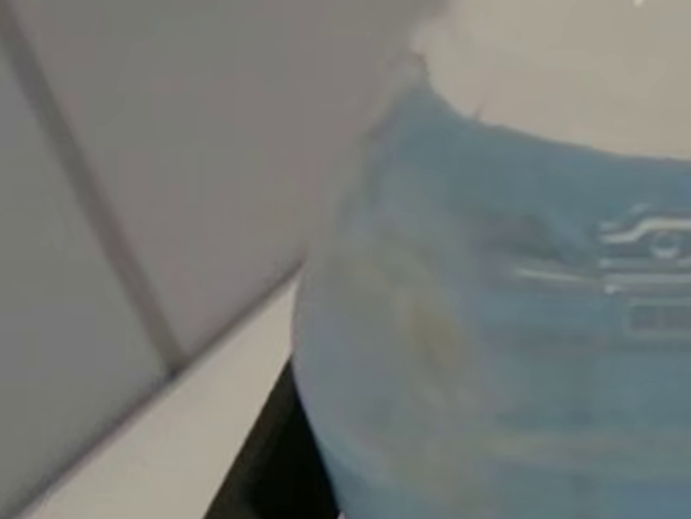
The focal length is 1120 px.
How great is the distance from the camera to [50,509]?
0.347 m

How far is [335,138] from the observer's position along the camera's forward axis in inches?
15.90

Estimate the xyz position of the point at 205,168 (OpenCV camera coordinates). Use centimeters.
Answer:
(-4.1, -2.9, 36.9)

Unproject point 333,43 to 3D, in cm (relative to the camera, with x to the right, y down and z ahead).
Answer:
(-0.2, -7.5, 39.5)

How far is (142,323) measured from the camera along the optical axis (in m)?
0.366

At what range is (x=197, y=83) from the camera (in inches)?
14.15

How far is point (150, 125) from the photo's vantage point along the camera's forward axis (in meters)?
0.351

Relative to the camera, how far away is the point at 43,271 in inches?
13.31

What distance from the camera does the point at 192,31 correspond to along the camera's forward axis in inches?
13.87

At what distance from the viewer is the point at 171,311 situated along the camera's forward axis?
0.373m

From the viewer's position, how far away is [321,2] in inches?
15.20

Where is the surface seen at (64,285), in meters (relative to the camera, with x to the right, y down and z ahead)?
(-0.077, 0.007, 0.344)
